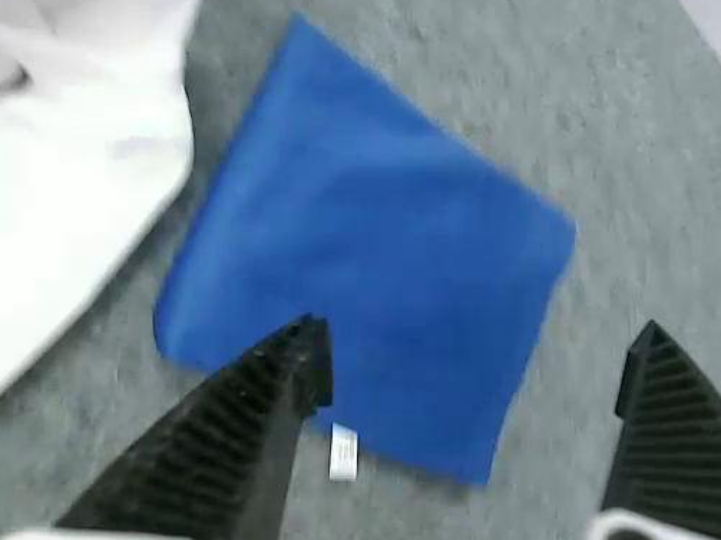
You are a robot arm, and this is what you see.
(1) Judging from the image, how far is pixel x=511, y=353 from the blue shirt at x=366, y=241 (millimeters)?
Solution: 101 mm.
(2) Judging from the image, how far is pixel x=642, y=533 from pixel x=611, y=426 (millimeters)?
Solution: 354 mm.
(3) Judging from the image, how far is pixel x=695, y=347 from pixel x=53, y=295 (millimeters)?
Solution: 394 mm.
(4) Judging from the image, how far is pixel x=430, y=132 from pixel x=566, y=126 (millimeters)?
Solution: 111 mm.
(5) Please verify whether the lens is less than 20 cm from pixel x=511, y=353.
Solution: No.
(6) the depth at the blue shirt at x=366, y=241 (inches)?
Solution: 11.4 in.
